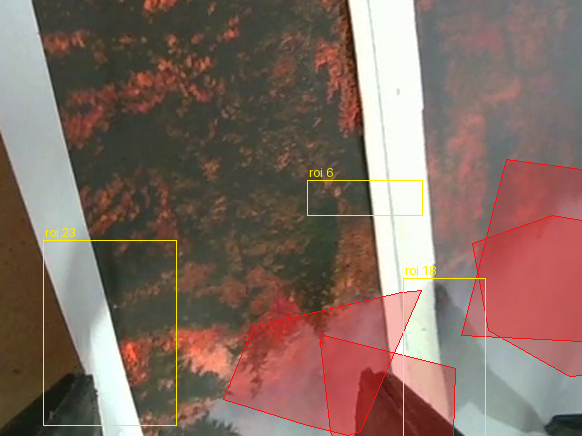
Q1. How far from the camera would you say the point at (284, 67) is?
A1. Relative to the camera, the point at (284, 67) sits at a depth of 12.3 cm.

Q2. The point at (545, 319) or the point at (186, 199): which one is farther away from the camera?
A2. Of the point at (545, 319) and the point at (186, 199), the one farther from the camera is the point at (545, 319).

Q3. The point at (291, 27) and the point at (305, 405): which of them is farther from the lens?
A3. Of the point at (291, 27) and the point at (305, 405), the one sitting further away is the point at (305, 405).

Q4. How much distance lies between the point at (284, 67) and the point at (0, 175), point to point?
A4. The point at (284, 67) and the point at (0, 175) are 6.3 cm apart.

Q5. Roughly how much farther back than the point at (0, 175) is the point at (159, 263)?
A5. Depth-wise, the point at (159, 263) exceeds the point at (0, 175) by 2.3 cm.

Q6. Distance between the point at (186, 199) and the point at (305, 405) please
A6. The segment joining the point at (186, 199) and the point at (305, 405) has a length of 6.3 cm.

